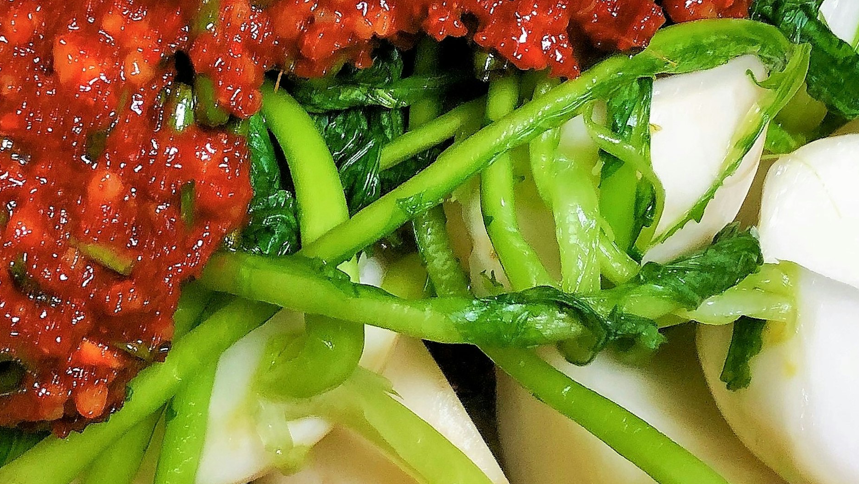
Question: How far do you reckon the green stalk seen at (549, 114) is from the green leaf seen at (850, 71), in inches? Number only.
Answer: 2.0

